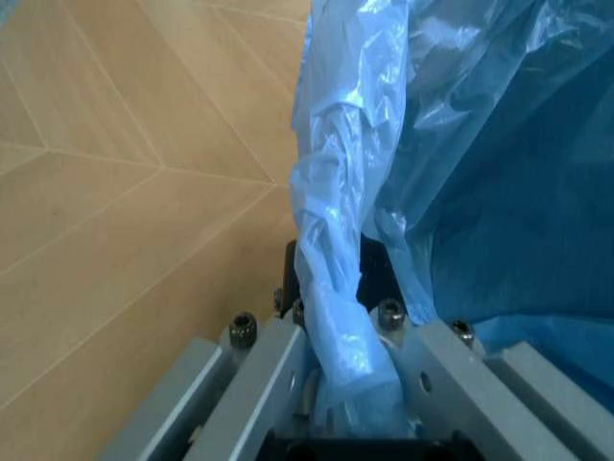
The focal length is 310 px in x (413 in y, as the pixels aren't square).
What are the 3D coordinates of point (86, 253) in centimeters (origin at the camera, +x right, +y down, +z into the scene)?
(-33.1, 2.3, 47.7)

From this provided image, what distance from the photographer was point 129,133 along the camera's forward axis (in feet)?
1.90

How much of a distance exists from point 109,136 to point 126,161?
5.8 centimetres

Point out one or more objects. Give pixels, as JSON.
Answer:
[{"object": "light blue bag", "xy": [335, 287]}]

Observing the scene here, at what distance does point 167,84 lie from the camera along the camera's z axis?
2.092 feet

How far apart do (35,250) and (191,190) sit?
0.771 ft

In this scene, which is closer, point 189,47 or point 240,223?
point 240,223

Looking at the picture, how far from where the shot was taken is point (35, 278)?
45.3 centimetres

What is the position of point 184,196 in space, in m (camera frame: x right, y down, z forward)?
(-0.203, -0.047, 0.538)

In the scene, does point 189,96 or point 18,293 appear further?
point 189,96

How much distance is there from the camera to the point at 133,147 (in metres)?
0.57

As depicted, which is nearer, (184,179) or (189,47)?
(184,179)

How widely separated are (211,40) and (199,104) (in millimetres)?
158

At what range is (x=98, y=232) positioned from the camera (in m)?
0.49

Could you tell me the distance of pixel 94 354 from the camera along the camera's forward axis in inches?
16.58

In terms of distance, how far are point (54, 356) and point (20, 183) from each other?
0.24 metres

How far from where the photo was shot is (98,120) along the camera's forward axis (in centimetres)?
58.0

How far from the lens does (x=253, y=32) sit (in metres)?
0.74
